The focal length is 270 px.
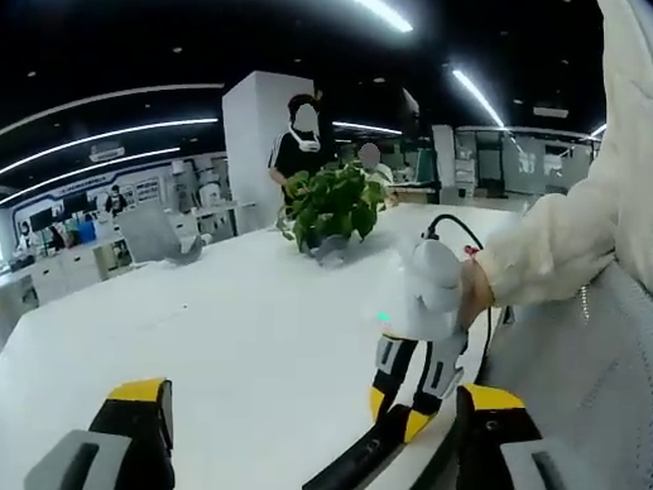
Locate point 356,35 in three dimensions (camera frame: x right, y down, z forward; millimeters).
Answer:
(360, -2341, 2295)

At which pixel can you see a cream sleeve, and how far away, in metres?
[543, 250], 0.175 metres

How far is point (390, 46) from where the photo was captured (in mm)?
2443

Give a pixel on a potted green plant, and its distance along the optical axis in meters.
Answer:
(332,206), 0.824 meters

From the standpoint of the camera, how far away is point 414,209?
5.034 feet

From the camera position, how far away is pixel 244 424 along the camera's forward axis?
0.256m

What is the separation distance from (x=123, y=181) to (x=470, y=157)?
7175mm

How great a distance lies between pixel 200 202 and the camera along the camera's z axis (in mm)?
3263

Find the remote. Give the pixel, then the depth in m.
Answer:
(351, 476), 0.173 m

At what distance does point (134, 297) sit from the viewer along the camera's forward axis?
64.7 centimetres

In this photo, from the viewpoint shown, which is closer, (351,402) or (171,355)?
(351,402)

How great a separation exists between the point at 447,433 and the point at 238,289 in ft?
1.894

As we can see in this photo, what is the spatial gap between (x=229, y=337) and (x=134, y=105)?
4.415 m

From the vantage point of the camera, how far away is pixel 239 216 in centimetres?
318.8

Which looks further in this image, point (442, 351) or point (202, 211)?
point (202, 211)

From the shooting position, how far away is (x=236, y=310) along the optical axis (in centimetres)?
54.9

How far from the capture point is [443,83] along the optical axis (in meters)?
3.150

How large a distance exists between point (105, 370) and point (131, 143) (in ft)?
18.519

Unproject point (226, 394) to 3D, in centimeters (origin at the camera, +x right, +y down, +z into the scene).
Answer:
(-13.7, 20.6, 30.8)

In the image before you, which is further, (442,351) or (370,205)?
(370,205)
